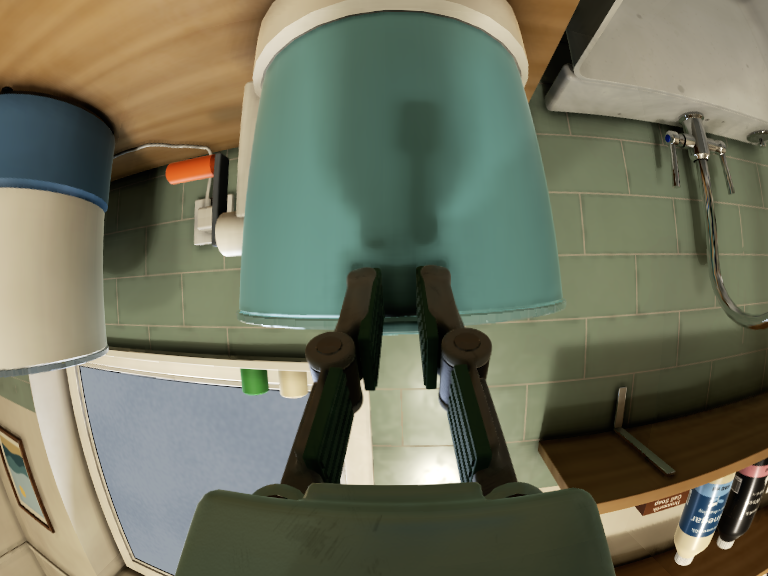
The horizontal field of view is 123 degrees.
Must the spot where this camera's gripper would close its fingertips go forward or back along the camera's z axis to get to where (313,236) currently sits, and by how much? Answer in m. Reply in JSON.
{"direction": "forward", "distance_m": 0.056}

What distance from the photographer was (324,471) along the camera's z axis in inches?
3.02

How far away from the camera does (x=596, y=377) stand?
0.501 metres

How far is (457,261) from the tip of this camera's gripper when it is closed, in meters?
0.061

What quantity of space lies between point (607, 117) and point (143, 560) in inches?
73.99

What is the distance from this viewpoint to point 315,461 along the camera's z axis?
72 millimetres

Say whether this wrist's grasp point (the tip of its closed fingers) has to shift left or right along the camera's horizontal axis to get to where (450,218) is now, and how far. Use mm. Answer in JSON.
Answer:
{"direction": "right", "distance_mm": 29}

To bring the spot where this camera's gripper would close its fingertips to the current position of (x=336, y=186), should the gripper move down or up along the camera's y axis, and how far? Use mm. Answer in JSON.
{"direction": "up", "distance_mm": 65}

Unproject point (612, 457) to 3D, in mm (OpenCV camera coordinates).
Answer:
(335, 248, 407)

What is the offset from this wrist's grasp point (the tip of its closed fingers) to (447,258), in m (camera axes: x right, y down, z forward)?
(0.027, -0.025, 0.046)

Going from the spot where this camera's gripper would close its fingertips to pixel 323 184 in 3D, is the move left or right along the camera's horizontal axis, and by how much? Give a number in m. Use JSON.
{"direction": "left", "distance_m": 0.040}

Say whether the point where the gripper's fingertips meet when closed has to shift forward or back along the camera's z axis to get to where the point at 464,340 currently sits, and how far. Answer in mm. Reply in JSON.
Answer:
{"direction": "back", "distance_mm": 36}

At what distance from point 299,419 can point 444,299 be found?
708 millimetres

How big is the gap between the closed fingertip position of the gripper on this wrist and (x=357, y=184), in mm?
85

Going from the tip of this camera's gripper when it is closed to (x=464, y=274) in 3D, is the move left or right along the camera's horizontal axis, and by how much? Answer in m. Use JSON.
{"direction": "right", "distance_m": 0.036}

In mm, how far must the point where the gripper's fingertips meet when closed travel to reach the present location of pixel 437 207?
74

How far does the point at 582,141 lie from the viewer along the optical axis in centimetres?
49.5

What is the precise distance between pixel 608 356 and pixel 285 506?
1.948 ft

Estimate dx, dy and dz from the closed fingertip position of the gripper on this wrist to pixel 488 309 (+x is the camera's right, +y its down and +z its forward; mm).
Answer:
(50, 2, 50)

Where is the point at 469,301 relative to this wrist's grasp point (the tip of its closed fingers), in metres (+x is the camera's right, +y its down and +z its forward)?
(0.039, -0.002, 0.047)
